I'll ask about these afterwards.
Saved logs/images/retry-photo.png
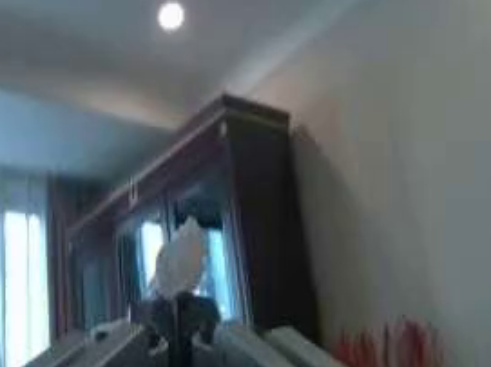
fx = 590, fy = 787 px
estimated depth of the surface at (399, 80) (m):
2.52
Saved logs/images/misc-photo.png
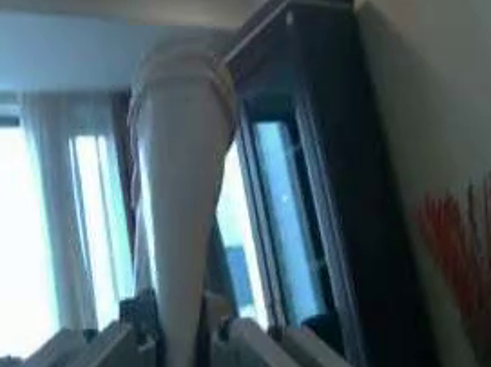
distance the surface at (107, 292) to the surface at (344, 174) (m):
1.76
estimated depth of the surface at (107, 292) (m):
3.69
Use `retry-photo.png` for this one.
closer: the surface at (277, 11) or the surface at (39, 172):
surface at (277, 11)
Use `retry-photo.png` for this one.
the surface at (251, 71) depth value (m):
3.21
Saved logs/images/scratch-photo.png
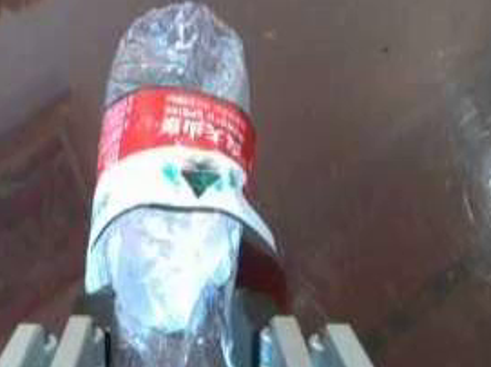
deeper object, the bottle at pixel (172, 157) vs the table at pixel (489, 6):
table
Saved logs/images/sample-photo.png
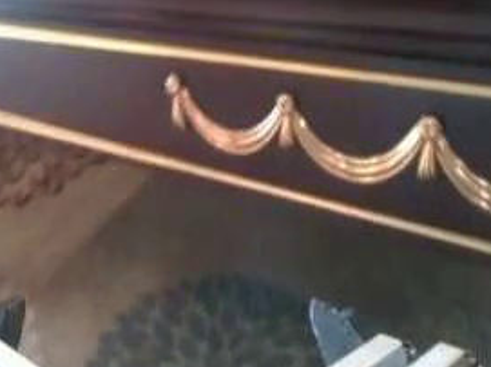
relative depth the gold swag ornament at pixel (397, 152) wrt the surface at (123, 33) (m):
-0.09
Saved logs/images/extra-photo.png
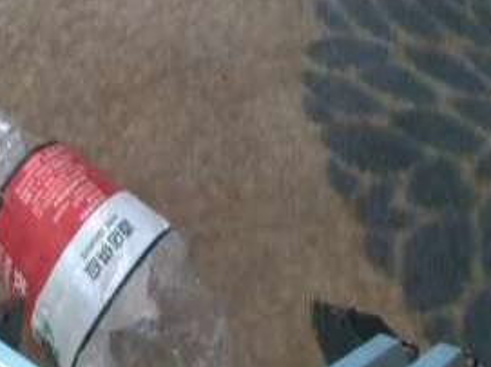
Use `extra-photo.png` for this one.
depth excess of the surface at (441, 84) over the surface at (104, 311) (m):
0.22
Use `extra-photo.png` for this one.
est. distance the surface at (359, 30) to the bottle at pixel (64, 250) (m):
0.29
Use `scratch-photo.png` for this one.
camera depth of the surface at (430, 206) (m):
0.28
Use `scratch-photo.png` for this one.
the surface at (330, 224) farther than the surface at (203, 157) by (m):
0.06
